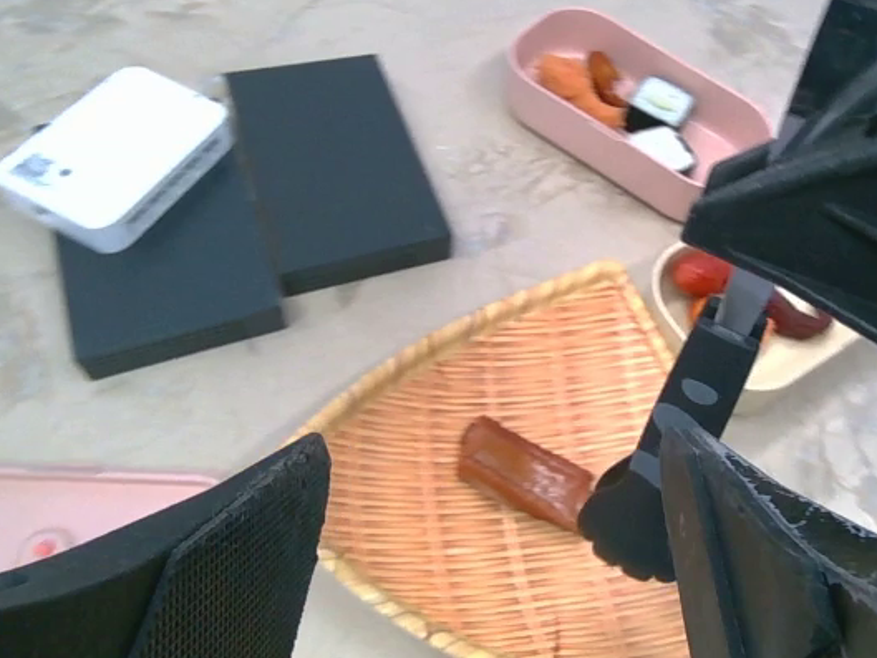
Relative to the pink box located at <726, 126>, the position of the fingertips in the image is lower.
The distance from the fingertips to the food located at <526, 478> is 21.4 centimeters.
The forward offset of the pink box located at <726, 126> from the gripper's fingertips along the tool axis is 37.1 centimeters.
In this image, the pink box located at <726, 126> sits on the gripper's right.
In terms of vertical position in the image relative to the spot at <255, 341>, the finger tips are further down.
